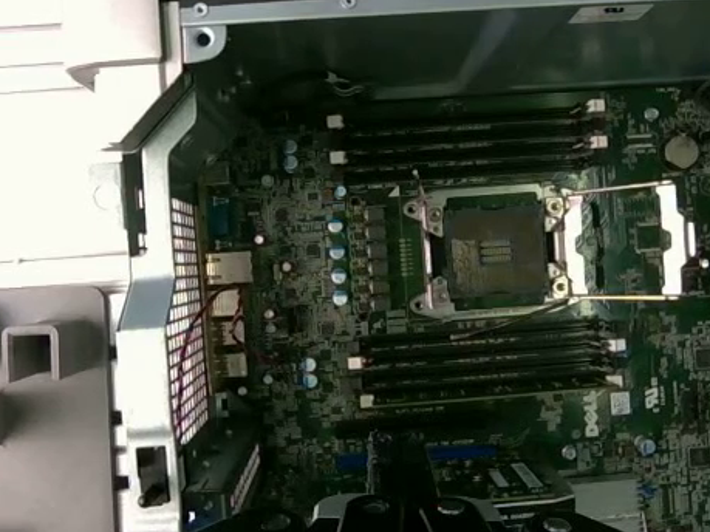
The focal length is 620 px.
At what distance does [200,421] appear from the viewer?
303 mm

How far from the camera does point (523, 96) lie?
1.163ft

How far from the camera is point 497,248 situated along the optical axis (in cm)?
35.4

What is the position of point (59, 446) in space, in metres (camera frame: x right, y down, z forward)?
(-0.177, 0.108, 0.369)

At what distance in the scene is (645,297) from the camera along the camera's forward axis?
35.5 cm

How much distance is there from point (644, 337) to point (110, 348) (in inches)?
12.54

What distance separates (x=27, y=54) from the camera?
370 mm

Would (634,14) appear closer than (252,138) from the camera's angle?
Yes

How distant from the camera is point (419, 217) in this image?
35.4 cm

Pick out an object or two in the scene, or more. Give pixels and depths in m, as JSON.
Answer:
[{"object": "socket", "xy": [494, 249], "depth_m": 0.354}]

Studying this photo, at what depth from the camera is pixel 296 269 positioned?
1.160 feet

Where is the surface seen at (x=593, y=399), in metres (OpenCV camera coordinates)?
(0.140, 0.079, 0.358)

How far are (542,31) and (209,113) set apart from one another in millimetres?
143

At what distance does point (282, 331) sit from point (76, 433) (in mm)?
141

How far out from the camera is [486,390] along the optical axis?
0.352 meters

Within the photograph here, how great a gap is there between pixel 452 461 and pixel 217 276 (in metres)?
0.163
